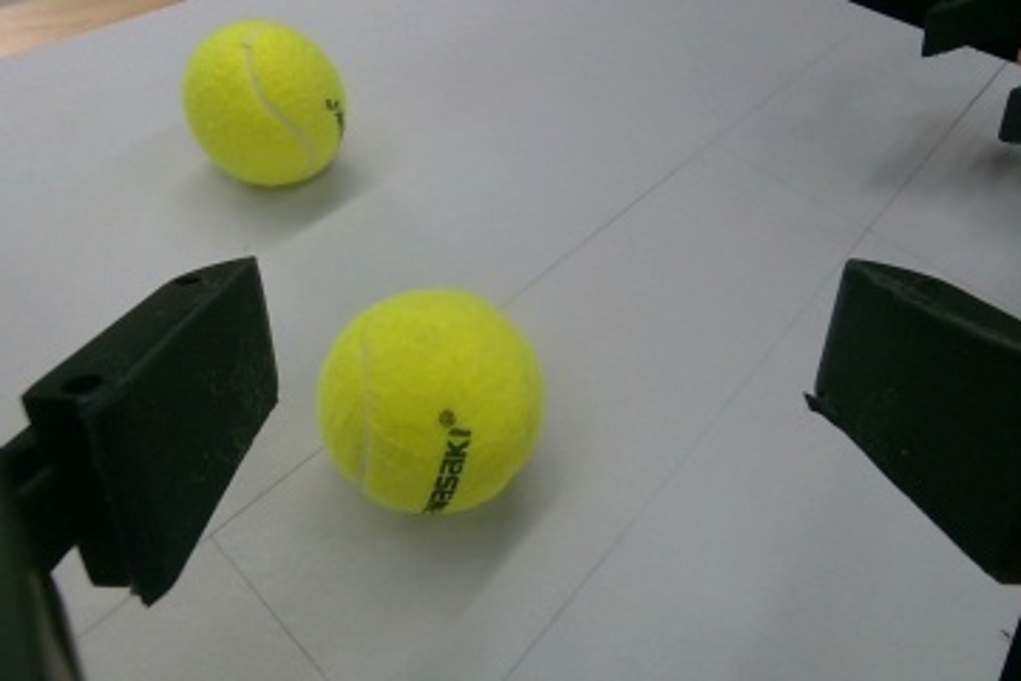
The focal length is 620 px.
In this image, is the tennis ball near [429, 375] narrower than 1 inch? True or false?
false
